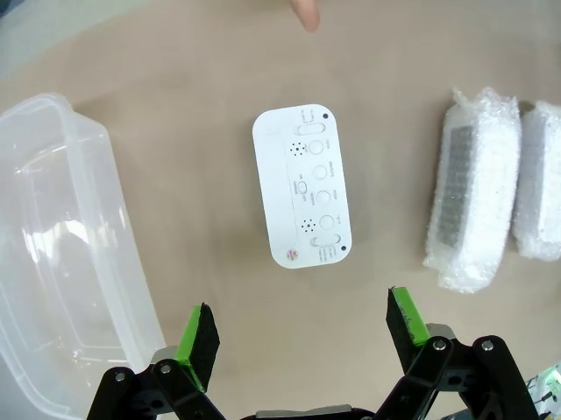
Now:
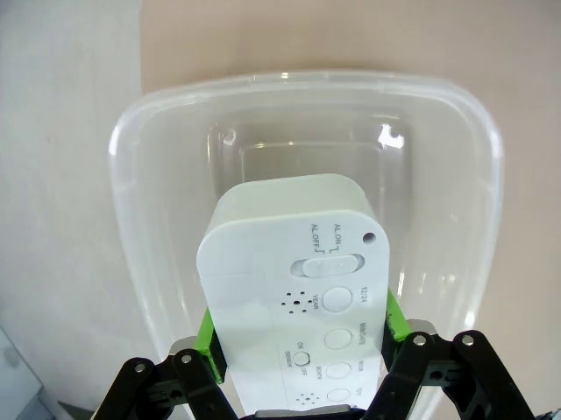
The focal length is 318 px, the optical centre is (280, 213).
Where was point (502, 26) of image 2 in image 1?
[166, 35]
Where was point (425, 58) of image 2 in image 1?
[112, 85]
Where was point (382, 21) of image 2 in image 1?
[88, 73]
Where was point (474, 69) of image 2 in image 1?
[145, 77]
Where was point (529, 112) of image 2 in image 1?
[199, 86]
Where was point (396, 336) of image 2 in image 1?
on the gripper
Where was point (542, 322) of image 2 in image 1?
[329, 286]
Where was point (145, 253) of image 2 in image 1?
out of view
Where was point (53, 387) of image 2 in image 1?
out of view
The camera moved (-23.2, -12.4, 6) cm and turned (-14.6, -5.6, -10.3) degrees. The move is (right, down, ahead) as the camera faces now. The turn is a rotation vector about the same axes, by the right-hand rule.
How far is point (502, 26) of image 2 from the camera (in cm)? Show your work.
Match in image 1: (166, 35)
Lens distortion: too large to triangulate
Depth by eye ≈ 17.6 cm
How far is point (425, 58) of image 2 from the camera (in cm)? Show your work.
Match in image 1: (112, 85)
Lens distortion: too large to triangulate
Depth by eye ≈ 20.1 cm
